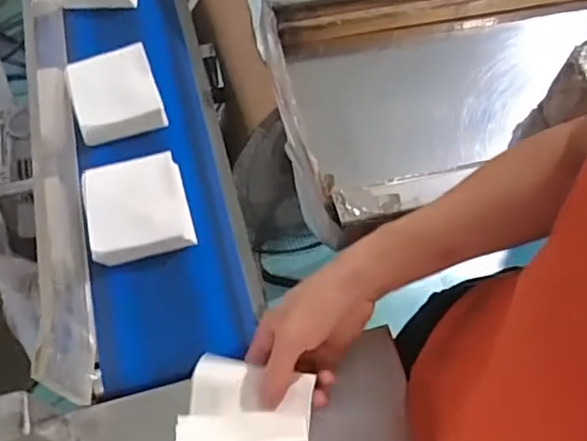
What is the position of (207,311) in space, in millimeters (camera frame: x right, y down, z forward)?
(-86, 91, 586)

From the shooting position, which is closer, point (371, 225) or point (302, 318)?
point (302, 318)

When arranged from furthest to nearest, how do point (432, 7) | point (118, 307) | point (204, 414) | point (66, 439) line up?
point (432, 7) > point (118, 307) > point (66, 439) > point (204, 414)

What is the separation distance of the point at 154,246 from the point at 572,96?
44.1 centimetres

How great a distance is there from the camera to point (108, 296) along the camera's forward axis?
560 mm

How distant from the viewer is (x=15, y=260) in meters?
0.620

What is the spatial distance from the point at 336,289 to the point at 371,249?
44 mm

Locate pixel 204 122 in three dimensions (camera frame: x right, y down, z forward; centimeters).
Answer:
(-10.4, -11.4, 68.3)

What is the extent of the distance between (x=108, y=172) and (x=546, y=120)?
0.468 m

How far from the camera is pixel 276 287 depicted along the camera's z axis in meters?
1.488

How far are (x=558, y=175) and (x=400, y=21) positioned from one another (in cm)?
32.2

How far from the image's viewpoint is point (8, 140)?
2.446 feet

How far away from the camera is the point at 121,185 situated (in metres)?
0.589

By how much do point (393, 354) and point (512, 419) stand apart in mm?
270

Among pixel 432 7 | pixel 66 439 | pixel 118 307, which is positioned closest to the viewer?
pixel 66 439

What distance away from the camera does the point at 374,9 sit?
67.0cm

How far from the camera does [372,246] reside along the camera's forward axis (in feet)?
1.557

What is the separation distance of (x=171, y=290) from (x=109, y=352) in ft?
0.267

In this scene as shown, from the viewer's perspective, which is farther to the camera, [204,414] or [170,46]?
[170,46]

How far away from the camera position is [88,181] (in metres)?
0.592

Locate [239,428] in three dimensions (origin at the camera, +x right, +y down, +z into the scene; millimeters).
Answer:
(-39, 152, 429)

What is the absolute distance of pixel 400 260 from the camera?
46.6 cm

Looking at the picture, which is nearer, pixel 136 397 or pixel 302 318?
pixel 302 318
